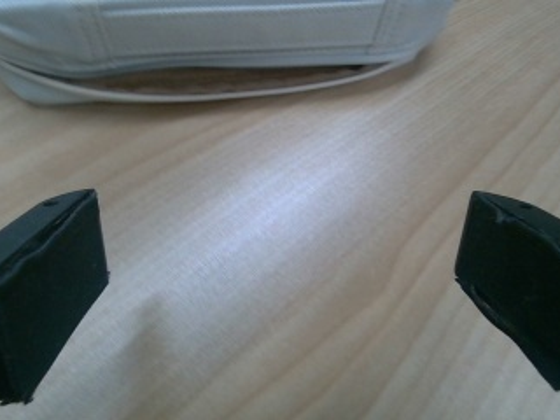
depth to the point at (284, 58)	17.0 centimetres
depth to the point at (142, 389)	11.8 centimetres
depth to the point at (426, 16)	17.5 centimetres
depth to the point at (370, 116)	18.2 centimetres
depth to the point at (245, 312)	13.4 centimetres
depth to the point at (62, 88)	15.2 centimetres
